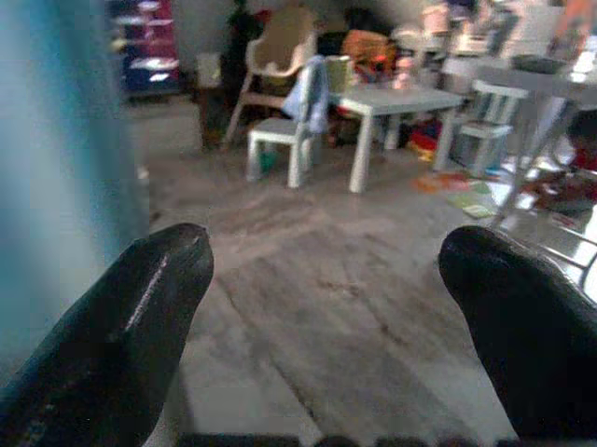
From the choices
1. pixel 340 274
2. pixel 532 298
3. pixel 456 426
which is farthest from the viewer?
pixel 340 274

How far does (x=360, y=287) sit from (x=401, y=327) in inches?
8.14

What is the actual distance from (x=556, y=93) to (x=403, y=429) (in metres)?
0.934

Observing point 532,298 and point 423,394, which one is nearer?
point 532,298

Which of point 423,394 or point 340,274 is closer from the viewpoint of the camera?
point 423,394

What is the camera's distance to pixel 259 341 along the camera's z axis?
1.079m

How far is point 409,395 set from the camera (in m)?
0.952

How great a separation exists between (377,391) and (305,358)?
0.668ft

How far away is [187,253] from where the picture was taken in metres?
0.084

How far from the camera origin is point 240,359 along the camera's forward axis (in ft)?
3.356

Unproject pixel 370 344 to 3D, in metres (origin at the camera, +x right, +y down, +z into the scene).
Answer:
(0.196, 0.345, 1.092)

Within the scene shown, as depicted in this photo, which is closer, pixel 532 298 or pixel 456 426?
pixel 532 298

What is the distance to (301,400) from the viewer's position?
0.928 m

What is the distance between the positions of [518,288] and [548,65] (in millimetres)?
1220

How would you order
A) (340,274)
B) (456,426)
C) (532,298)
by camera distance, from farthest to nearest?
1. (340,274)
2. (456,426)
3. (532,298)

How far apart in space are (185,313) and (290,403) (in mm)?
931

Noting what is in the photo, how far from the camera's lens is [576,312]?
2.54 inches

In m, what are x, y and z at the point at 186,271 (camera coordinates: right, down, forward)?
(-0.025, 0.010, 0.082)

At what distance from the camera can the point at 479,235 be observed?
9.7cm

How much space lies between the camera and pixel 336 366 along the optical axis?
1018mm

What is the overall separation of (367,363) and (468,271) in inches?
40.03

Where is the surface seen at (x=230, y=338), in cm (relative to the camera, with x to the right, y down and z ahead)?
(-20.4, 32.6, 108.4)

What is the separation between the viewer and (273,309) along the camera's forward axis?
1188 millimetres
